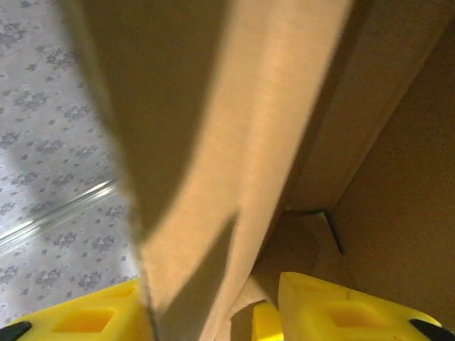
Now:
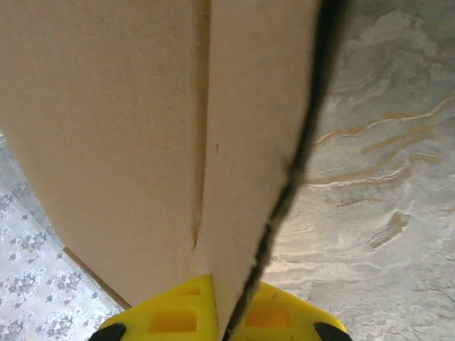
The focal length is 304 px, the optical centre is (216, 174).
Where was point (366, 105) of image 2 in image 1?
out of view
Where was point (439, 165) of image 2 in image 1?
out of view
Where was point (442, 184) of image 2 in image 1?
out of view
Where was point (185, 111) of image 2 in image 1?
out of view
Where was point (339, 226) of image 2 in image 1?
out of view
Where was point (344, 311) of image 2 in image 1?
out of view
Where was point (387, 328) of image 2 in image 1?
out of view
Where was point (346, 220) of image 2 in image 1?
out of view
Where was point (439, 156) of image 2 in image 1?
out of view
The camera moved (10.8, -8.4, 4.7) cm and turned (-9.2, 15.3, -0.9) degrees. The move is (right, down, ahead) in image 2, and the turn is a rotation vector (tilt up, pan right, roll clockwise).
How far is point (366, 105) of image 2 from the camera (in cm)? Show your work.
Same point in image 1: out of view, so can't triangulate
Depth by eye ≈ 9.6 cm
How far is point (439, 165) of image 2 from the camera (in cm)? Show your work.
Same point in image 1: out of view, so can't triangulate
Depth by eye ≈ 9.2 cm
